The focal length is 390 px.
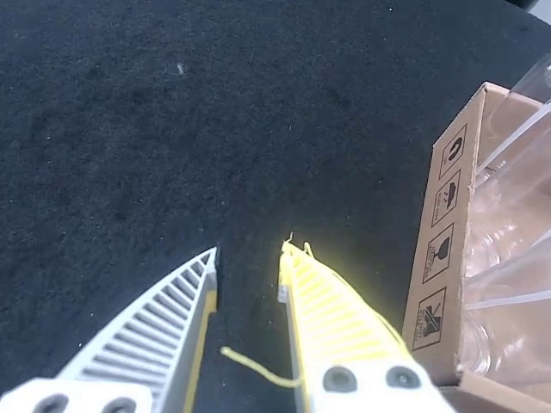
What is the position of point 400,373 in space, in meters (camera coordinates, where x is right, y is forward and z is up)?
(0.027, 0.078, -0.034)

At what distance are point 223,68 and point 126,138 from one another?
83mm

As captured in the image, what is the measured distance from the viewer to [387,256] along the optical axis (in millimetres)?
207

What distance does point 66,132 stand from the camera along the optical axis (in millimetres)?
221

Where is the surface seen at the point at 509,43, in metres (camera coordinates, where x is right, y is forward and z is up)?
(0.197, 0.317, 0.129)

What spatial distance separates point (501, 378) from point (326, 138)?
6.02 inches

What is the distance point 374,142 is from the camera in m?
0.246

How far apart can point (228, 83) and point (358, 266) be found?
0.143m

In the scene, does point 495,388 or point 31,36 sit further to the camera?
point 31,36

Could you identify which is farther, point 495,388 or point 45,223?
point 45,223

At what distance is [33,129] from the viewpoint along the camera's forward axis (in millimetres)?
220

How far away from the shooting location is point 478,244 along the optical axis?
216mm

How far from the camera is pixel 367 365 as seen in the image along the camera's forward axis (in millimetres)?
79

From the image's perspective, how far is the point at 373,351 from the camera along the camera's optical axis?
8.6 cm

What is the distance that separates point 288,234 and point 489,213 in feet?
0.393

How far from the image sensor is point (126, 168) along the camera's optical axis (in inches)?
8.44

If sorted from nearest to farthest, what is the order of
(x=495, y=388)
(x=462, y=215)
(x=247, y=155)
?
(x=495, y=388) → (x=462, y=215) → (x=247, y=155)

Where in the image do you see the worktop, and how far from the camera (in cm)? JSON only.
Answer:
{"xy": [129, 129], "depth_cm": 22.8}
